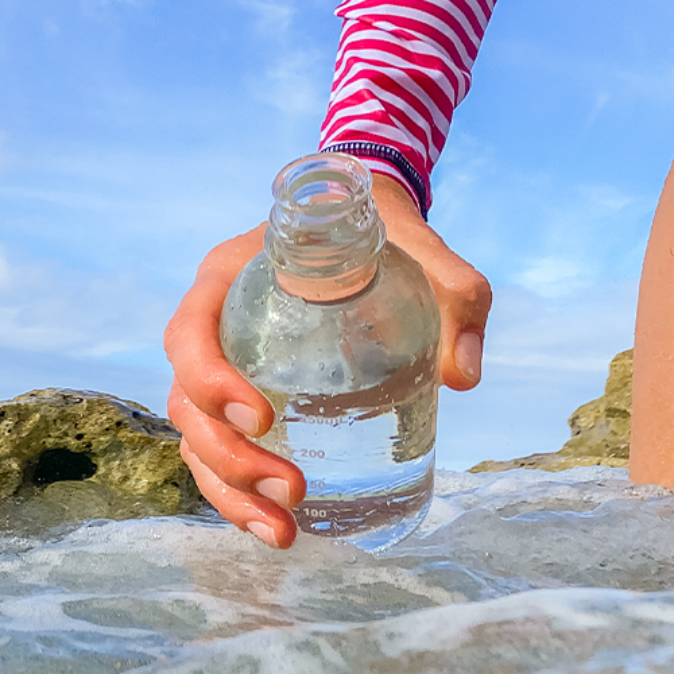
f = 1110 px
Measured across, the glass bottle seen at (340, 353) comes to seven centimetres.
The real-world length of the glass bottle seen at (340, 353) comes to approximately thirteen centimetres.
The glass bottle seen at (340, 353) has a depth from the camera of thirty-five centimetres.
